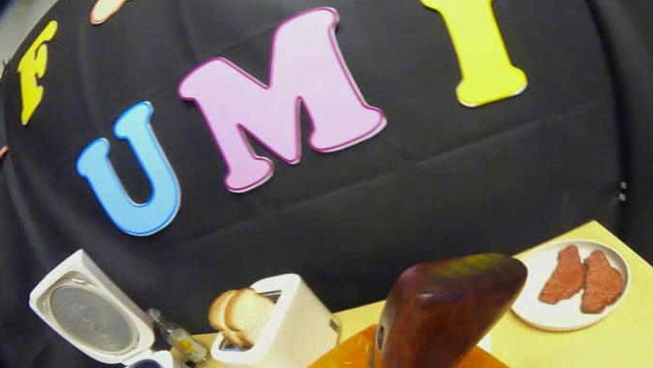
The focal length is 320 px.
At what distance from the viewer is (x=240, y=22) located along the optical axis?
1.703 ft

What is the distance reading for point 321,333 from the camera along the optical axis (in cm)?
46.5

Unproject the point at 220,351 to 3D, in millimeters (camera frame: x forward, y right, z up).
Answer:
(376, -176, -271)

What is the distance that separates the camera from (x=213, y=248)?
0.676m

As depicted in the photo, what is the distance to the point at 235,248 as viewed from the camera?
67.2 cm

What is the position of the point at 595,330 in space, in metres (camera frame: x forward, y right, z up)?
(0.246, 0.340, -0.228)

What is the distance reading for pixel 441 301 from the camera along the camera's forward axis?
56mm

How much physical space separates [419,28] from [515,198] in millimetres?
470

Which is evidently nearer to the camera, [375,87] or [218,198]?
[375,87]

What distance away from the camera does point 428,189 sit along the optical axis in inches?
23.71

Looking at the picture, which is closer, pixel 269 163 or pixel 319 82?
pixel 319 82

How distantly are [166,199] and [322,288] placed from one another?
17.07 inches

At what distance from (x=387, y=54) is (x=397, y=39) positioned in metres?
0.040

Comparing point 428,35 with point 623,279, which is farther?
point 428,35

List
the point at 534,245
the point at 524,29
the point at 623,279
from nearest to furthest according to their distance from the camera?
the point at 623,279
the point at 524,29
the point at 534,245

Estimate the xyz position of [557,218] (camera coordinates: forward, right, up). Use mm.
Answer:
(605, 569, -100)

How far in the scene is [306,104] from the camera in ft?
1.856

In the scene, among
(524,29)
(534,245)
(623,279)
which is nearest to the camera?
(623,279)

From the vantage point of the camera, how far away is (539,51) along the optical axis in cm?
48.7

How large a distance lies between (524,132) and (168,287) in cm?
98.1

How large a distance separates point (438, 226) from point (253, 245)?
41.2 centimetres

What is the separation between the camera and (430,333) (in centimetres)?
5.7

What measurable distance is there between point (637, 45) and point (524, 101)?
0.366 m
